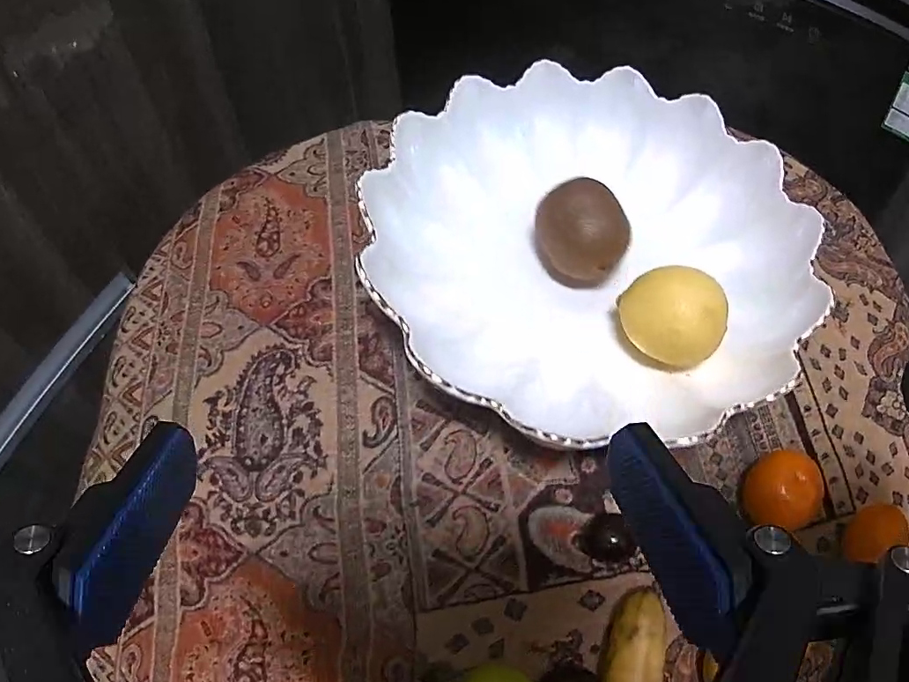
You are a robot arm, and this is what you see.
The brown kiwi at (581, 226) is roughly 6 cm across.
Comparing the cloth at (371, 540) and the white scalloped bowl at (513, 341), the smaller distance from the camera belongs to the cloth.
